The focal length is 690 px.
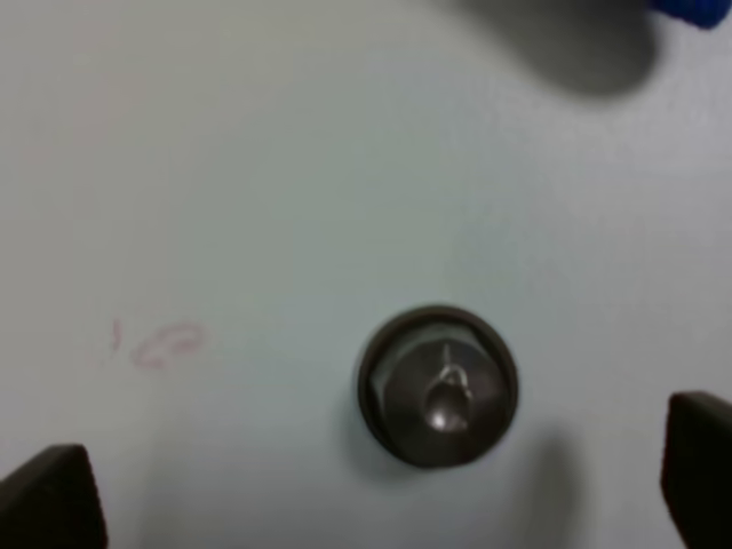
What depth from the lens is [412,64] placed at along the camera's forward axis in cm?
15.6

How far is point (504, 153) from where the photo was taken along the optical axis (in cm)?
15.3

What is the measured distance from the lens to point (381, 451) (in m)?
0.15

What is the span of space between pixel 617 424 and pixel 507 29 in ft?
0.29

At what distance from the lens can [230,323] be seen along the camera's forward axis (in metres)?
0.15

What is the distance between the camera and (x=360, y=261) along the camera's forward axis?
0.15 metres

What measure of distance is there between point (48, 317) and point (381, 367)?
0.08m

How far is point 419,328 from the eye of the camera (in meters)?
0.14

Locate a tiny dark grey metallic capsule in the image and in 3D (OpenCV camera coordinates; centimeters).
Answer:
(437, 386), at (1.3, 2.0, 12.3)

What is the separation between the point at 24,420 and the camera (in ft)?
0.52

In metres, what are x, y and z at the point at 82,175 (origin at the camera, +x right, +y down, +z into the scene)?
(-0.065, -0.022, 0.161)

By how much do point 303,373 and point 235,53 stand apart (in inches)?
2.94

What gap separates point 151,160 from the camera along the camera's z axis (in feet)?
0.52

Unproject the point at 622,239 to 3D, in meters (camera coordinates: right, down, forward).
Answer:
(0.055, -0.007, 0.149)

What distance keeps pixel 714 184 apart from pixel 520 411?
0.206 feet
